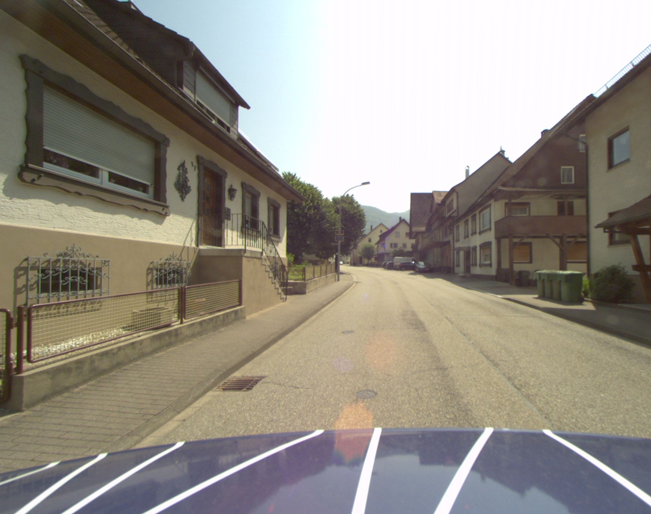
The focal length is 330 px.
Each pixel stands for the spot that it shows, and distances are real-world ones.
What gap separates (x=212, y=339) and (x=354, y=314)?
4.57 metres

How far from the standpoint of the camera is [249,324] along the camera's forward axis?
339 inches

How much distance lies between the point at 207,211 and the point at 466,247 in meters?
25.4

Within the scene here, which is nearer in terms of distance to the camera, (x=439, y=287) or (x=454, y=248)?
(x=439, y=287)

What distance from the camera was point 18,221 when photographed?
5.04 metres

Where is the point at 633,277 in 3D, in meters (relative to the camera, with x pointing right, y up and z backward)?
(10.33, -0.68, -9.46)

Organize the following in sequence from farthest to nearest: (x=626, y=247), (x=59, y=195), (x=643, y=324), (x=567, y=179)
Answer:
1. (x=567, y=179)
2. (x=626, y=247)
3. (x=643, y=324)
4. (x=59, y=195)

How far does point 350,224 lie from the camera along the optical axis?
130 ft

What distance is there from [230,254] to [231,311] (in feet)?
8.14

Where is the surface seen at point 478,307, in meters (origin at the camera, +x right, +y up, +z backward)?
(5.67, -1.86, -11.24)

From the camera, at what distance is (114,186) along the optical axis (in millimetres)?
7098

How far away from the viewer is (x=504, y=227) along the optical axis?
18.6 m

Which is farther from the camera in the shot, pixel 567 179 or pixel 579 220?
pixel 567 179

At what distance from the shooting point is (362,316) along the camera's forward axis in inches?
390

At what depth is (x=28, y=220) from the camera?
5163mm

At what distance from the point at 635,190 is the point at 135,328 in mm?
14186

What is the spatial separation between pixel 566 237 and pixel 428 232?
131ft

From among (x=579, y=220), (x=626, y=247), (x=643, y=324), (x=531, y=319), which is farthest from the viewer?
(x=579, y=220)

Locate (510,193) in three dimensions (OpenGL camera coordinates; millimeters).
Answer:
(10638, 3644, -17323)

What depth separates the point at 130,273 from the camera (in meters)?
6.75

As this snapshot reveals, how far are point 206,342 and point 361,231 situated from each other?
35.7m

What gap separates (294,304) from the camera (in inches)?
477

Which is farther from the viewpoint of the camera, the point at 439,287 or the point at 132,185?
the point at 439,287
